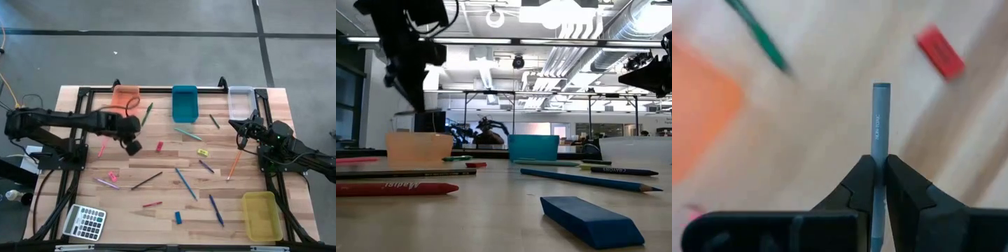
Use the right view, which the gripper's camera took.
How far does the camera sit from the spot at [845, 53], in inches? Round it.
~9 inches
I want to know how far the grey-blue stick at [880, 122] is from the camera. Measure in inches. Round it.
~4 inches
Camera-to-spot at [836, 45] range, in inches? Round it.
~9 inches
